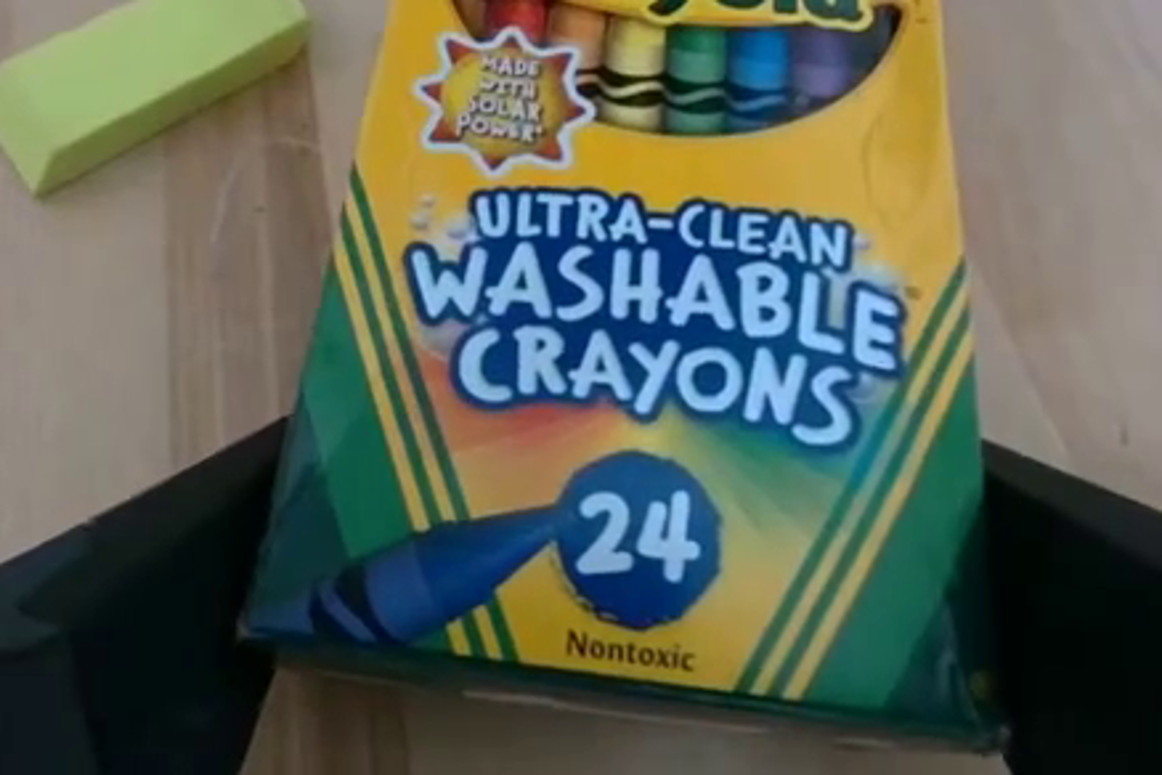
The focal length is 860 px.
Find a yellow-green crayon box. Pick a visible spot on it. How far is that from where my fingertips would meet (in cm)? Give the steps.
Where the fingertips would meet: at (600, 448), depth ≈ 10.9 cm
Yellow-green crayon box: at (632, 481), depth ≈ 8.3 cm
Ahead = object depth − fingertip depth = 8.3 − 10.9 = -2.6 cm
Right of the fingertips ≈ 0.1 cm
Down from the fingertips ≈ -0.1 cm
Distance = √(ahead² + right² + down²) = √((-2.6)² + 0.1² + (-0.1)²) = 2.6 cm
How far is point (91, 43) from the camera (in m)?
0.126
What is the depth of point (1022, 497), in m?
0.081
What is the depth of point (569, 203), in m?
0.098
